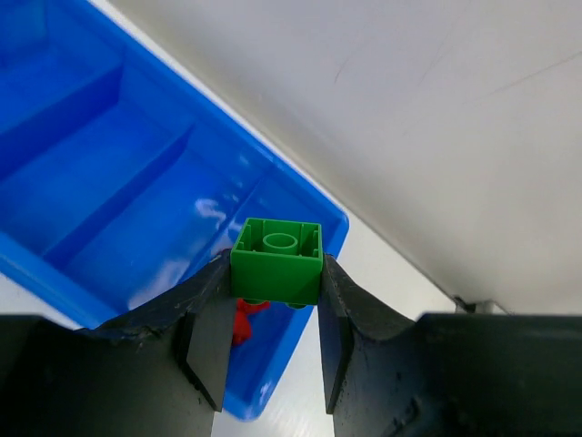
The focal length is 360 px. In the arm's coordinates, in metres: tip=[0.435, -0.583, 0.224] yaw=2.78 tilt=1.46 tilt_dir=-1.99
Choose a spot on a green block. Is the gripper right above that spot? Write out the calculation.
Green block: pixel (257, 255)
Where the gripper would land: (276, 261)
Offset right in the picture: about -0.015 m
Offset up in the picture: about -0.008 m
Picture right, in the arm's axes = (cos(yaw), sin(yaw)) = (cos(2.78), sin(2.78)) = (-0.935, 0.354)
Picture up, in the arm's axes = (-sin(yaw), cos(yaw)) = (-0.354, -0.935)
Move = offset right * picture right + offset up * picture up = -0.015 * (-0.935, 0.354) + (-0.008) * (-0.354, -0.935) = (0.017, 0.002) m
New position = tip + move = (0.435, -0.583) + (0.017, 0.002) = (0.452, -0.581) m
Distance to move = sqrt(0.017^2 + 0.002^2) = 0.017 m
Lined up (within 0.02 m)? 0.017 < 0.02, so yes
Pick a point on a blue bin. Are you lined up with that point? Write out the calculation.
Blue bin: pixel (130, 179)
Where the gripper would land: (276, 261)
Offset right in the picture: about -0.066 m
Offset up in the picture: about 0.107 m
Picture right, in the arm's axes = (cos(yaw), sin(yaw)) = (cos(2.78), sin(2.78)) = (-0.935, 0.354)
Picture up, in the arm's axes = (-sin(yaw), cos(yaw)) = (-0.354, -0.935)
Move = offset right * picture right + offset up * picture up = -0.066 * (-0.935, 0.354) + 0.107 * (-0.354, -0.935) = (0.024, -0.123) m
New position = tip + move = (0.435, -0.583) + (0.024, -0.123) = (0.459, -0.706) m
Distance to move = sqrt(0.024^2 + (-0.123)^2) = 0.125 m
Lined up (within 0.02 m)? 0.125 >= 0.02, so no
